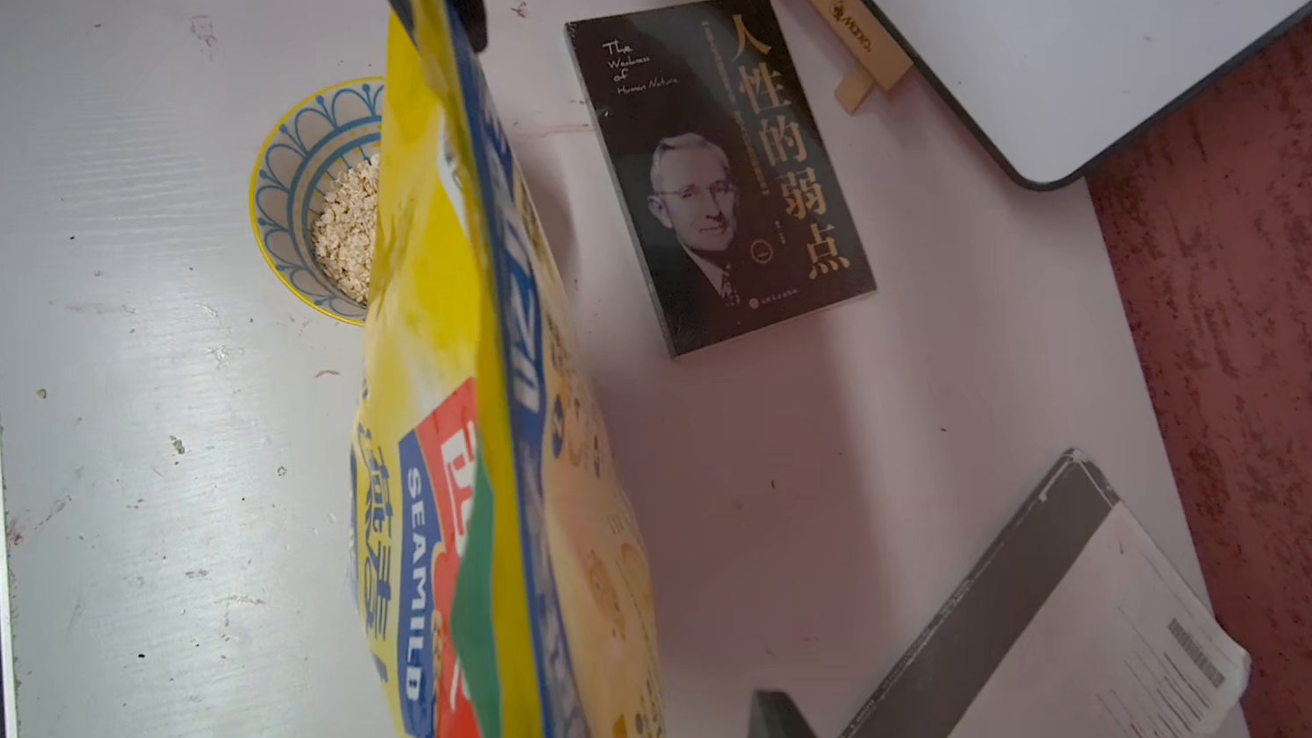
Question: What is the real-world size of the dark book at its longest?
Answer: 8.1 inches.

Question: Now determine: the dark book or the breakfast bowl, which is farther from the camera?
Answer: The dark book.

Question: What's the depth to the whiteboard at (1069, 0)?
Answer: 12.9 inches.

Question: Estimate the real-world distance between the breakfast bowl at (328, 135) and the whiteboard at (1069, 0).
Answer: 15.9 inches.

